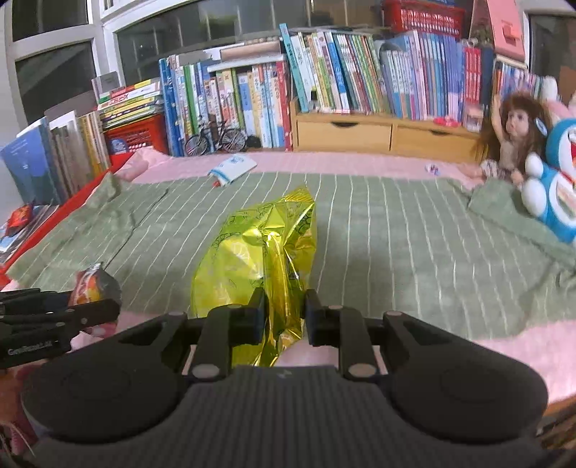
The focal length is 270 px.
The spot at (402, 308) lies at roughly 0.259 m from the camera.
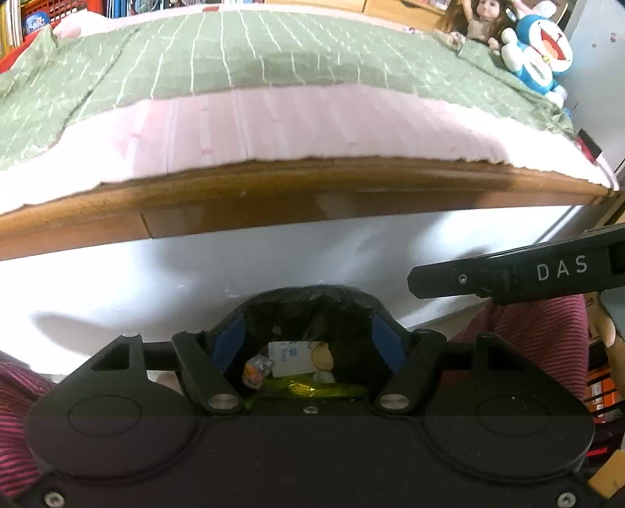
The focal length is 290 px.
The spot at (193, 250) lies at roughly 0.242 m from the camera.
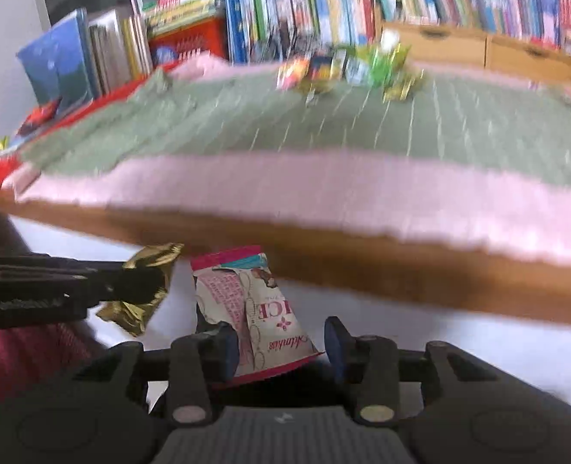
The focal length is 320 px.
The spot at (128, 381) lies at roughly 0.062 m from the camera.
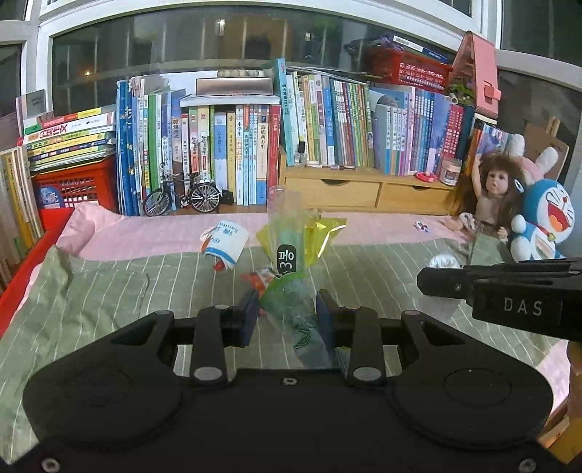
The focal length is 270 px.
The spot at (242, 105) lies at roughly 0.508 m from the camera.
